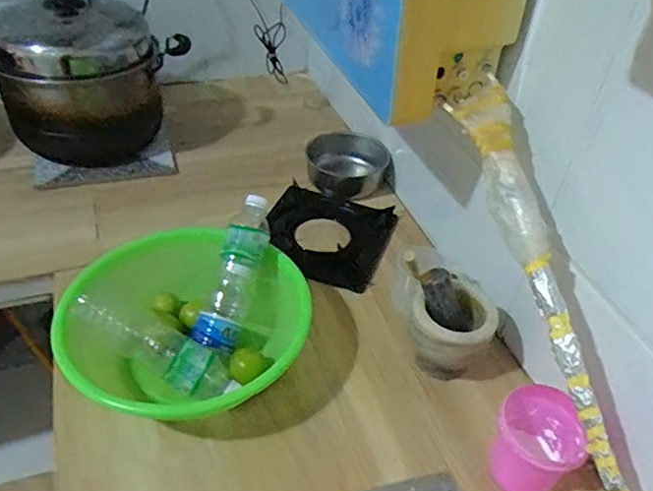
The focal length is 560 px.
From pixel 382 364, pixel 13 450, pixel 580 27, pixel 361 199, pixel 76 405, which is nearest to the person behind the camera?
pixel 580 27

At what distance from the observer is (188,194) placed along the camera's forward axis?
1.00 metres

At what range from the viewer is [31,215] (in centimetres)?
91.1

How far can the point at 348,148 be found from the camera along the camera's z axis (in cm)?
104.0

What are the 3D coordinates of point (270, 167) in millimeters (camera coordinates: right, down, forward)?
(-107, -150, 1085)

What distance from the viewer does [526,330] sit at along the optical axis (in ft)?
2.44

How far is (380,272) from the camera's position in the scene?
0.86 meters

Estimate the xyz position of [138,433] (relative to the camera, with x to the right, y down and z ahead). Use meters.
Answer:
(-0.216, 0.215, 0.636)

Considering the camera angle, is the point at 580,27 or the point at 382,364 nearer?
the point at 580,27

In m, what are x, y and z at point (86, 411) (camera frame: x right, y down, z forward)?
(-0.267, 0.185, 0.619)

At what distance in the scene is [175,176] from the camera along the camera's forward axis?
1019mm

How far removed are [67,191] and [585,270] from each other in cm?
80.6

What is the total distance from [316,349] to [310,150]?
1.396 ft

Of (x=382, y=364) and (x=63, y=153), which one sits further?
(x=63, y=153)

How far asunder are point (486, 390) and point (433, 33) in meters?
0.44

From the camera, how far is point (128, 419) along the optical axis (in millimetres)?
631

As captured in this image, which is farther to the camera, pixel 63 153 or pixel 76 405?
pixel 63 153

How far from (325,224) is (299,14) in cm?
46.5

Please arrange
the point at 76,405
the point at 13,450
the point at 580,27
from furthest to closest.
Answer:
the point at 13,450
the point at 76,405
the point at 580,27

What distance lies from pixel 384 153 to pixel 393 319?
0.34 metres

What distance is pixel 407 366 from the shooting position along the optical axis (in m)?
0.74

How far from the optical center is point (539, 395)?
61.8 centimetres

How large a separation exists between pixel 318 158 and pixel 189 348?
49.1 centimetres
